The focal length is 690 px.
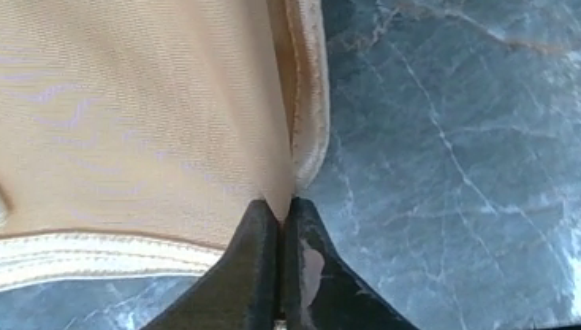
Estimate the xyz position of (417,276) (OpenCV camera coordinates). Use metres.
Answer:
(0.033, 0.029, 0.182)

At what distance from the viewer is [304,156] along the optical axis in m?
0.16

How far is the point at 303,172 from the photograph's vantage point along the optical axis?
167 millimetres

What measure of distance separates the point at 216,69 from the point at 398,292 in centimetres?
7.9

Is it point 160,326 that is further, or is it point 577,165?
point 577,165

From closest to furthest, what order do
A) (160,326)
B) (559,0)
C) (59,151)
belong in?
(160,326), (559,0), (59,151)

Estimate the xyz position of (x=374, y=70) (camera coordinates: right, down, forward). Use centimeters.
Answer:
(1.9, -2.1, 15.3)

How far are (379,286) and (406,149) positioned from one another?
4.3 cm

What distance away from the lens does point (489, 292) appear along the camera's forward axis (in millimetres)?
182

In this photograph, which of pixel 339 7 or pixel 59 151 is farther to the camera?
pixel 59 151

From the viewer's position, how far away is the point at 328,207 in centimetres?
17.4

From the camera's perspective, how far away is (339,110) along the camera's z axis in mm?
159

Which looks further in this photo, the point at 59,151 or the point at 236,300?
the point at 59,151

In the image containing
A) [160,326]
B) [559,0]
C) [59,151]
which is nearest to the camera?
[160,326]

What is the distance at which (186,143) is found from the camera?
16.5cm

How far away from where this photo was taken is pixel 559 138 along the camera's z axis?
156 mm

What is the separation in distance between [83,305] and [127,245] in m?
0.03

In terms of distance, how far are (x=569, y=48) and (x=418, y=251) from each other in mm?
63

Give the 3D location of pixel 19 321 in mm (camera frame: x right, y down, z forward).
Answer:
(-82, 47, 209)

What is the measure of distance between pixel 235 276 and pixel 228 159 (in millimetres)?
67

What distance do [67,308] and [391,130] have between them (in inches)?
4.40

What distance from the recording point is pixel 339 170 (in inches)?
6.61

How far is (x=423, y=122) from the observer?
15.8 centimetres
